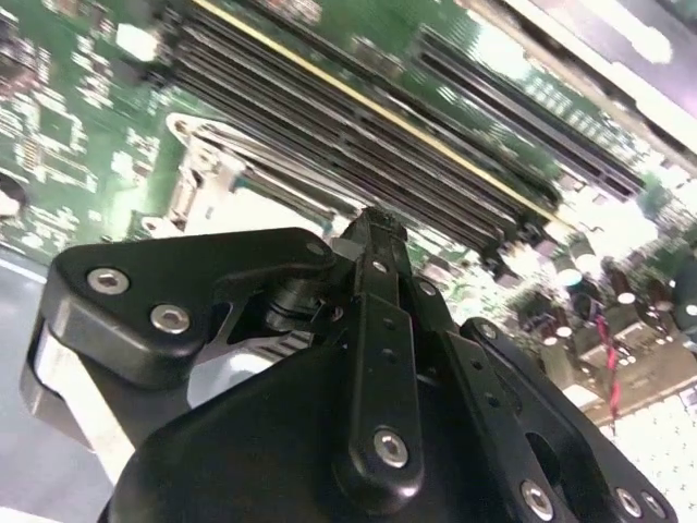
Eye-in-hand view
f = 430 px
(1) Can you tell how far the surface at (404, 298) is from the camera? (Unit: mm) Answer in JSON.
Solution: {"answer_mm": 120}
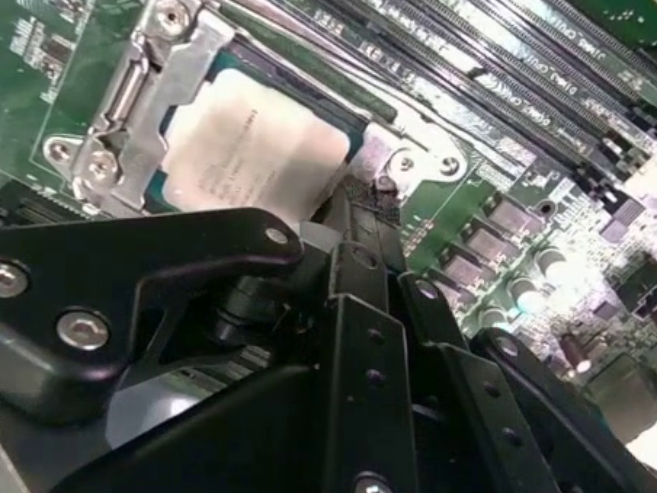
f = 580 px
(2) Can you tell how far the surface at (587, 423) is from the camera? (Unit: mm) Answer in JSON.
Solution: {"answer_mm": 105}
